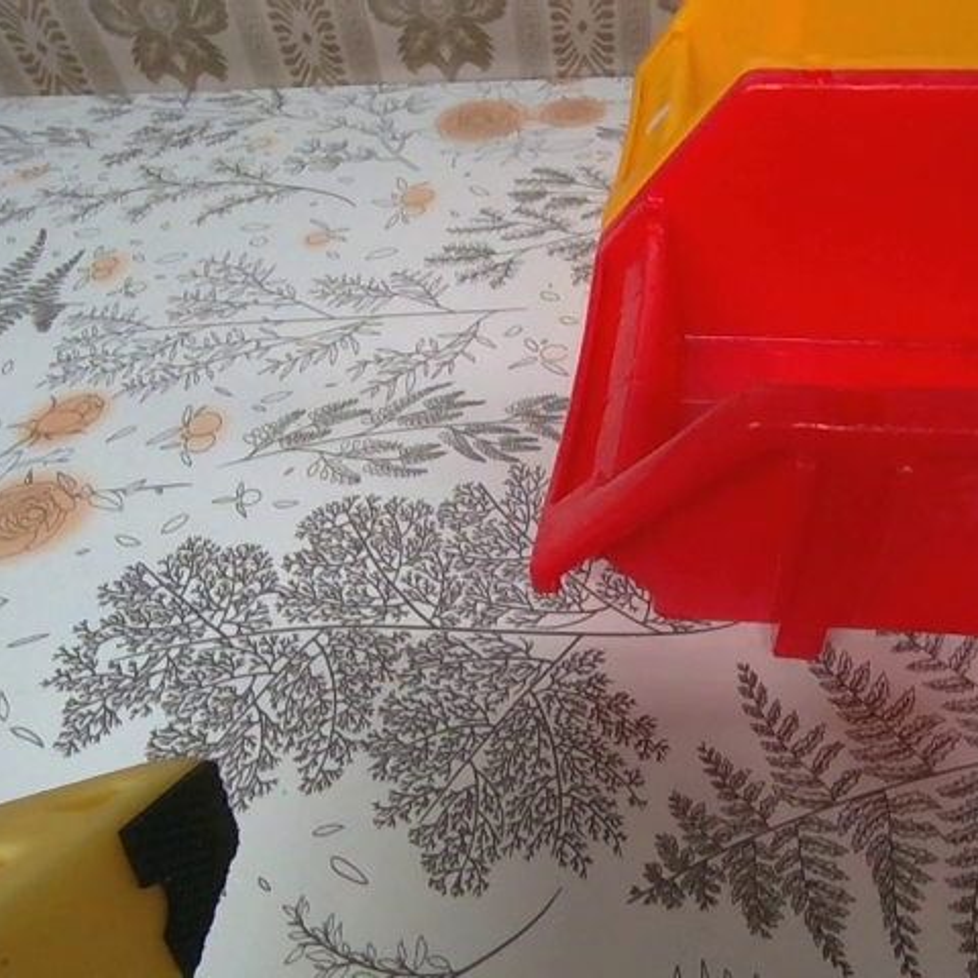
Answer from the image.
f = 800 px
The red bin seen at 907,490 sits 7 centimetres from the gripper's fingertips.
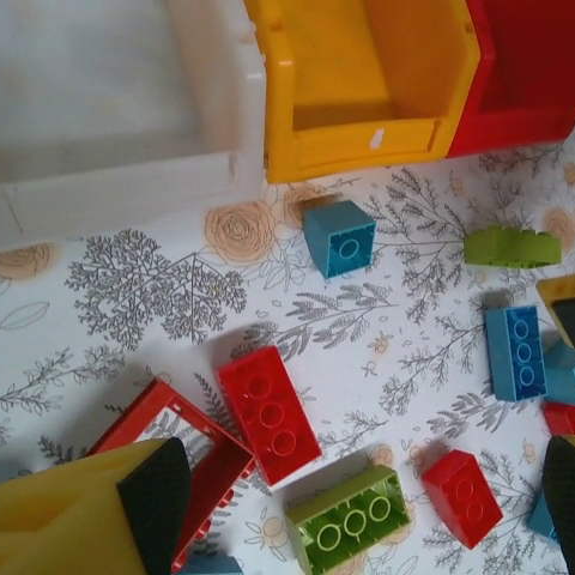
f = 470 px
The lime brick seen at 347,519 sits 19 centimetres from the gripper's fingertips.
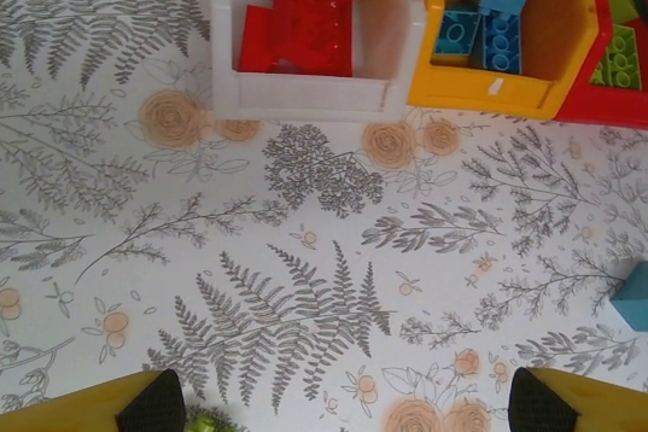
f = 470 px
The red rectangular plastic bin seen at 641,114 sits 37 centimetres from the gripper's fingertips.
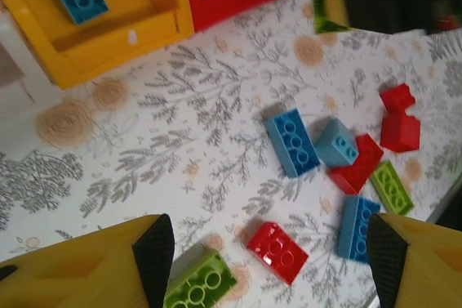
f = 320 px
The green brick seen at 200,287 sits 19 centimetres from the gripper's fingertips.
